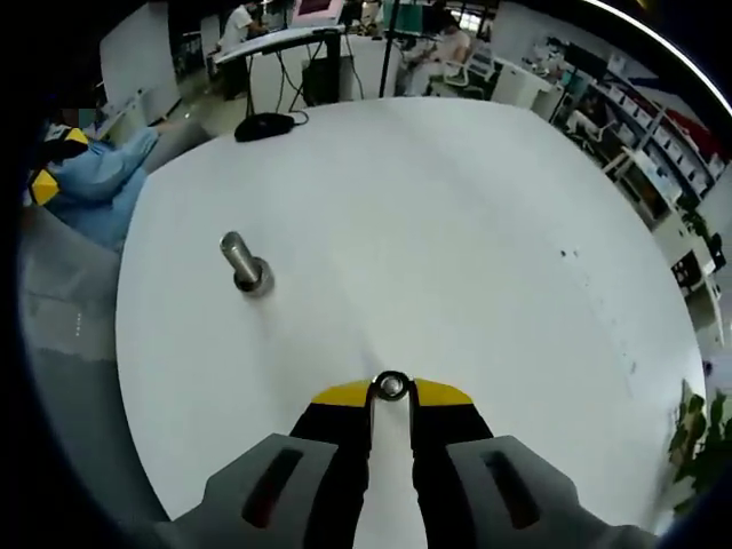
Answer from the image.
[request] Who is nearer to the camera, the surface at <341, 133> or the surface at <402, 460>?
[reply] surface at <402, 460>
[request] Which lies at a shorter distance from the camera: the surface at <381, 300> or the surface at <231, 251>?
[reply] surface at <231, 251>
[request] Find the distance between the surface at <287, 133> and the camera. (in cm) Leave out the unit.
[reply] 34.3
[request] Depth of the surface at <427, 295> from the viewer, in cm? Leave out the unit.
[reply] 21.9
[request] Say the depth of the surface at <460, 310>. (in cm) Leave out the unit.
[reply] 21.4
